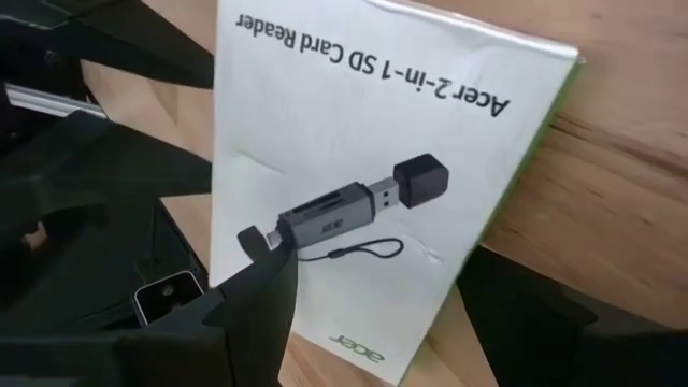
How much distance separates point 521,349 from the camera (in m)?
0.07

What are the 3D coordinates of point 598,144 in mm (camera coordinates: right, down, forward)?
(51, -11, 72)

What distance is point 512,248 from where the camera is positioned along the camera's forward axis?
0.09m

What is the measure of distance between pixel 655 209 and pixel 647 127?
0.02 m

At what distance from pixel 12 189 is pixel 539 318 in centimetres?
15.7

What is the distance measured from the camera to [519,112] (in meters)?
0.07

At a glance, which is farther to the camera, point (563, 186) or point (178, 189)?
point (178, 189)

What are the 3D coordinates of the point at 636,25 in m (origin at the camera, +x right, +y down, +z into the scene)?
(0.053, -0.032, 0.064)

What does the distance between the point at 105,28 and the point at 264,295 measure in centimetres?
8.2

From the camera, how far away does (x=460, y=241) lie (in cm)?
9.2

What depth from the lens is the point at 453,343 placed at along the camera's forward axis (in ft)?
0.35

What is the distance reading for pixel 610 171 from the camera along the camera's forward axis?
0.07 meters

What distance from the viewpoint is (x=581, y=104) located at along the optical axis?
0.07 meters

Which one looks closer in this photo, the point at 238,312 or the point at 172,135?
the point at 238,312

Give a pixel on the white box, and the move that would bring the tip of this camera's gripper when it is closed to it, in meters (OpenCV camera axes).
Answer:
(366, 204), offset (-0.007, -0.016, -0.016)

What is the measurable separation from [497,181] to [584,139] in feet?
0.06

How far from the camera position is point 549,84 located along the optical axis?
0.07m
